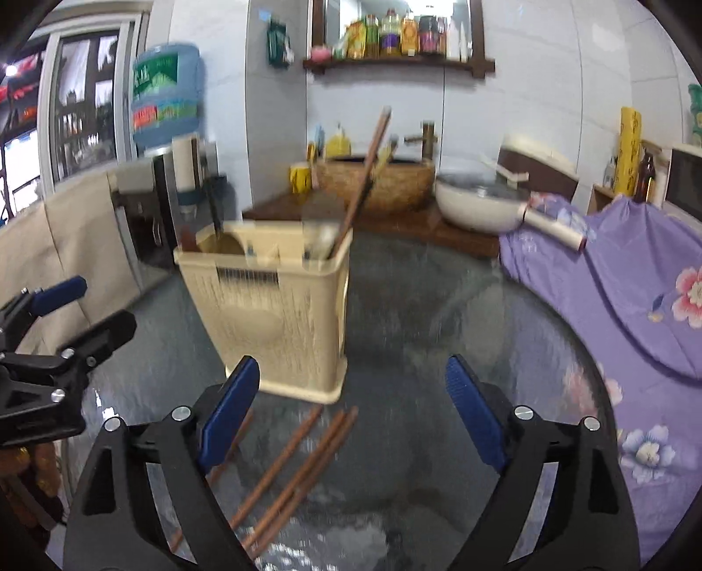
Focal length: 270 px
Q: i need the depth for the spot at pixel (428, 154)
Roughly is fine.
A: 35 inches
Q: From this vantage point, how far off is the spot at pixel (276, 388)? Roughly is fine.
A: 10 inches
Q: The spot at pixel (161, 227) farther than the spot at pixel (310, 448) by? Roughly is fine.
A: 20 inches
